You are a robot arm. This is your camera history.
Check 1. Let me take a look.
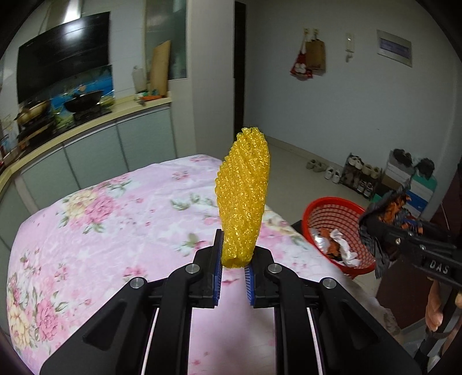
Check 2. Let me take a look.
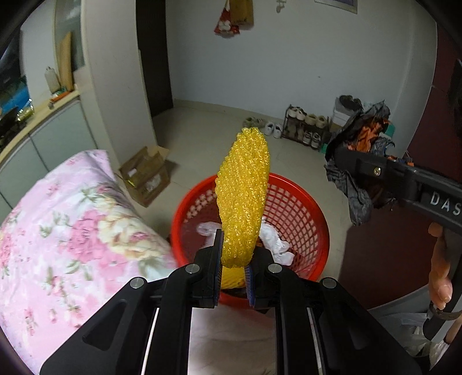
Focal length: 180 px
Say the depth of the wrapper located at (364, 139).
10.0 centimeters

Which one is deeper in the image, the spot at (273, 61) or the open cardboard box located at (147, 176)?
the spot at (273, 61)

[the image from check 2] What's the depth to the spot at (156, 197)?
110.6 centimeters

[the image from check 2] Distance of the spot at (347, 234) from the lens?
91.3 centimeters

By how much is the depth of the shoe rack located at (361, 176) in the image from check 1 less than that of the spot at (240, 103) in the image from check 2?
43.0 centimeters

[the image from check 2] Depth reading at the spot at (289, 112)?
142.4 centimeters

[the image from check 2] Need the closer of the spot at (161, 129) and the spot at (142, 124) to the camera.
the spot at (142, 124)

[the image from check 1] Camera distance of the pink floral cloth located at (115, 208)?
31.8 centimeters

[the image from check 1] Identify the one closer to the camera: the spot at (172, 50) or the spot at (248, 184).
the spot at (248, 184)

